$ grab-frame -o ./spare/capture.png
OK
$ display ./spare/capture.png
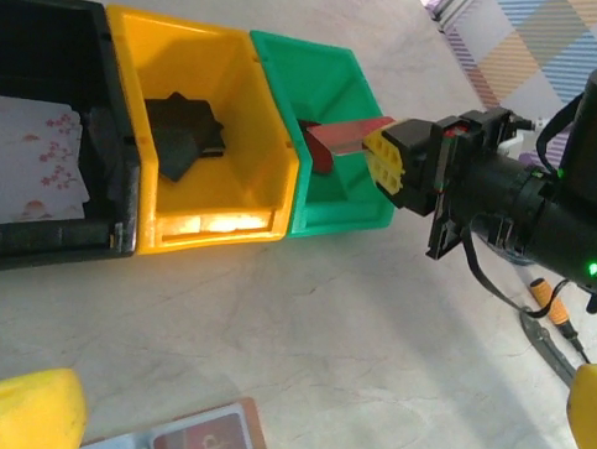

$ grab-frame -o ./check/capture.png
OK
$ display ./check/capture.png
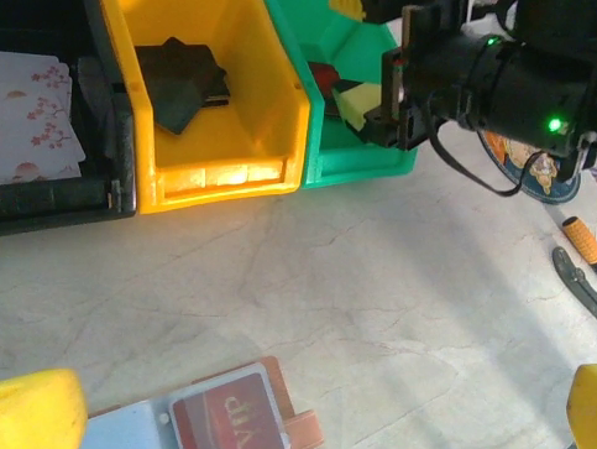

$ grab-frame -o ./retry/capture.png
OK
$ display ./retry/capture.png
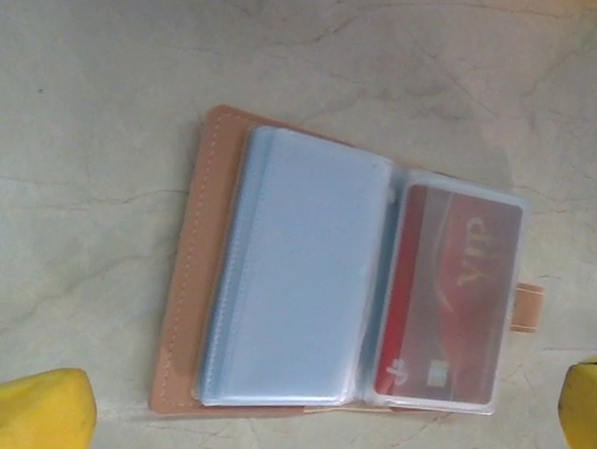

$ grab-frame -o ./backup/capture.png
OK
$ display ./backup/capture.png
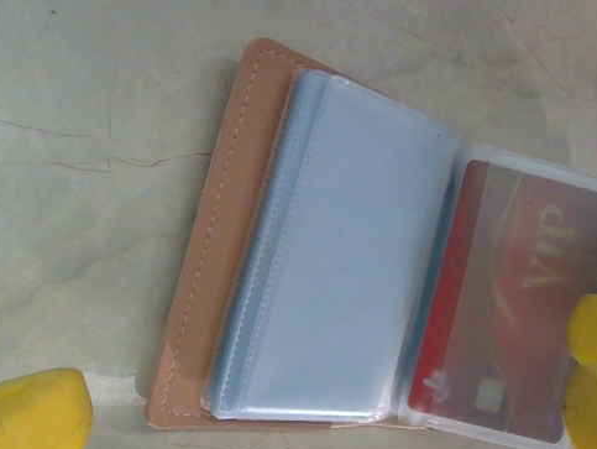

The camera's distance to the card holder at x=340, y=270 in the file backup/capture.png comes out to 14 centimetres.
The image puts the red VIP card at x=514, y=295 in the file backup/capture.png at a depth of 16 centimetres.
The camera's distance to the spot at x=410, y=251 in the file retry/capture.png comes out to 19 centimetres.
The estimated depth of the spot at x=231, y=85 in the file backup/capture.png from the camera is 13 centimetres.
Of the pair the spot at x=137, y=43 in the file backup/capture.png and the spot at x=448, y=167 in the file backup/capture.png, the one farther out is the spot at x=448, y=167 in the file backup/capture.png.
